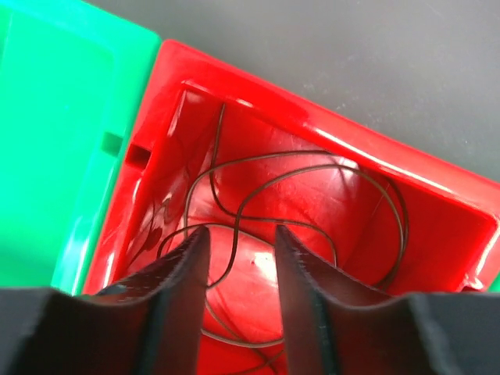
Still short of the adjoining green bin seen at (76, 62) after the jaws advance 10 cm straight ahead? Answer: No.
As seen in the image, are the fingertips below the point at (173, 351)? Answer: No.
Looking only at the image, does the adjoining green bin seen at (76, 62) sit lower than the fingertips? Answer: No.
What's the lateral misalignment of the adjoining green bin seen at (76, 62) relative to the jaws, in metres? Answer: Left: 0.089 m.
